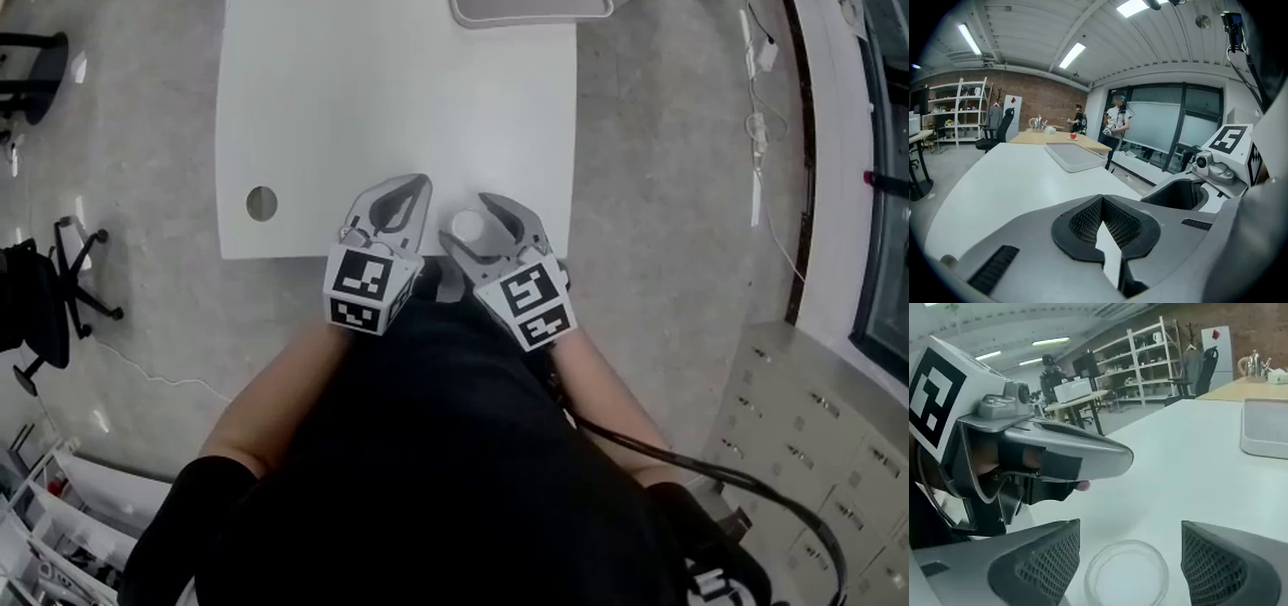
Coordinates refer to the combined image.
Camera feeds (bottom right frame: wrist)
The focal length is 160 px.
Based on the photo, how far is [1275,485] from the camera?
164 millimetres

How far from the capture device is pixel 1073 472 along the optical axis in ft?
0.41

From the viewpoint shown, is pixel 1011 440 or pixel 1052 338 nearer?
pixel 1011 440

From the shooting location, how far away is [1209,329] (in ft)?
6.61

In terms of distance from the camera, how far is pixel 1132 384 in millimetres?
4078

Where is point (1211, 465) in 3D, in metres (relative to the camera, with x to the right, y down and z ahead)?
(0.214, 0.025, 0.266)

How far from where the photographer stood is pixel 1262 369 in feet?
2.30

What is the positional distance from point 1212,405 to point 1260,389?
46.1 cm

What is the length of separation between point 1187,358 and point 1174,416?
10.440ft

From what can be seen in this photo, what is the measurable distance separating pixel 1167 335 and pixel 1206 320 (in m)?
0.94

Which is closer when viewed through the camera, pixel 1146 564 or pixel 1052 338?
pixel 1146 564

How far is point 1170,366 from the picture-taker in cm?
302.7

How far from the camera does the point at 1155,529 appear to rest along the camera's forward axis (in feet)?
0.66

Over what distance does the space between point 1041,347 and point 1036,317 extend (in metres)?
2.01

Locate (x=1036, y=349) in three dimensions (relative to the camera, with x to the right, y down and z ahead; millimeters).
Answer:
(-2215, -3493, 4852)

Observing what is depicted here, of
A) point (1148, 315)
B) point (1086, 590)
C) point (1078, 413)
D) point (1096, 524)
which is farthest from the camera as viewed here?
point (1148, 315)

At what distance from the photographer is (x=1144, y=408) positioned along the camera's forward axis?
3771mm

